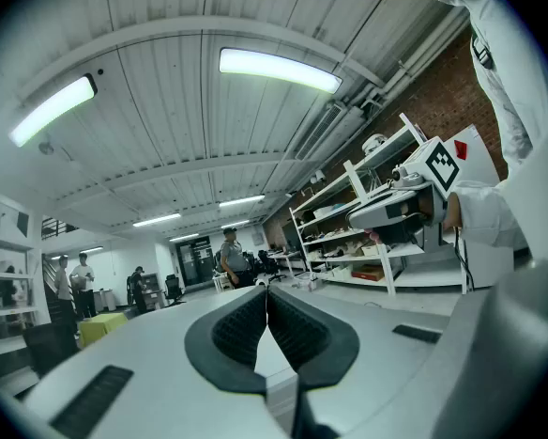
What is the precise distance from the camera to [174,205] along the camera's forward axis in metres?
3.540

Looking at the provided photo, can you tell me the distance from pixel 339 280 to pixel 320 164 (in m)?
2.857

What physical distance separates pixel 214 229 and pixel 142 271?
10.513ft

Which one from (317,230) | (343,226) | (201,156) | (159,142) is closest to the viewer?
(159,142)

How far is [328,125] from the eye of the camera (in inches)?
81.50

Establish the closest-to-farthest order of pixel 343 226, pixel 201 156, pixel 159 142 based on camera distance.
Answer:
pixel 159 142 → pixel 201 156 → pixel 343 226

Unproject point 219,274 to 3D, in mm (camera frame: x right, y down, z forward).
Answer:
(-1779, 1831, 4336)

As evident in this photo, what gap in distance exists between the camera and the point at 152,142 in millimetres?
1518

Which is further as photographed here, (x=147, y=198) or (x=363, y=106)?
(x=147, y=198)

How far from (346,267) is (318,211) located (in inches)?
51.90

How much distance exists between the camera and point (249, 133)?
7.115ft

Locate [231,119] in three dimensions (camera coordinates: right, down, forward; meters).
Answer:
(-0.611, -1.454, 1.768)

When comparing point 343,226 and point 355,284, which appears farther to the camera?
point 343,226

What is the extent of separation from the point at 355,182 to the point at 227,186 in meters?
3.026

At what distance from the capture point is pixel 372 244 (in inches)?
82.41

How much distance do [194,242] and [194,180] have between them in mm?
3732

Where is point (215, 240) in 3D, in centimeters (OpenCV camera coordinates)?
(-245.4, 88.2, 569.5)

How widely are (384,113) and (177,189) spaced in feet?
14.768

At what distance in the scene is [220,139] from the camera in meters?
2.069

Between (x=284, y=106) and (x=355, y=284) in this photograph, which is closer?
(x=284, y=106)

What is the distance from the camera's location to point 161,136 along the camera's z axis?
5.003 ft

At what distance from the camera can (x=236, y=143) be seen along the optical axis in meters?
2.285

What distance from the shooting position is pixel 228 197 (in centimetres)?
438.2
